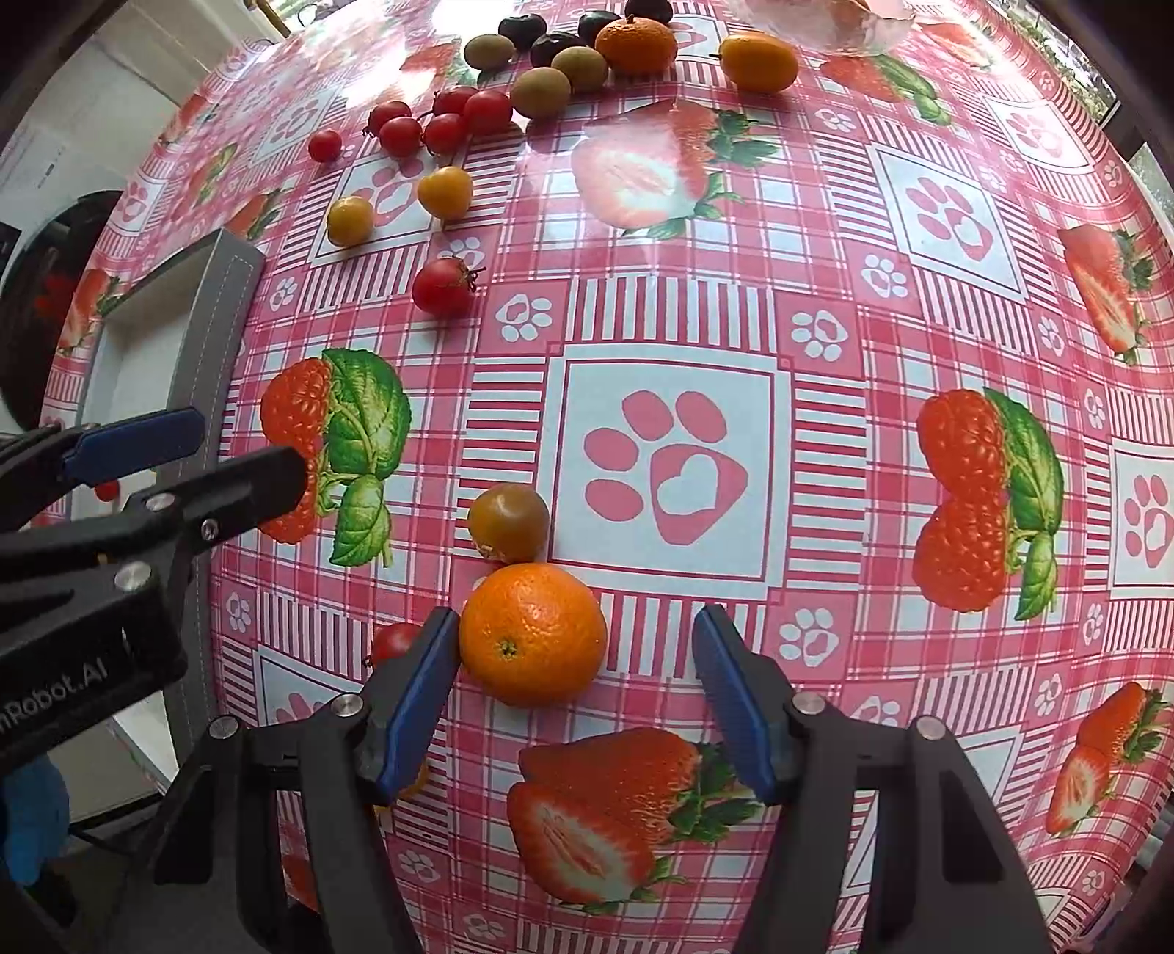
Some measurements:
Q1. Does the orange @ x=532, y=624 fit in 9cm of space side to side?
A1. yes

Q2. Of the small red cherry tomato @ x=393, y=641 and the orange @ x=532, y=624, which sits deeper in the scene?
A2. small red cherry tomato

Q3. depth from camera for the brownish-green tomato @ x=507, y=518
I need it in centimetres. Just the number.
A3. 11.7

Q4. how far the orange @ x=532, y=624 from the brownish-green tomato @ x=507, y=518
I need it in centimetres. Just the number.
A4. 2.9

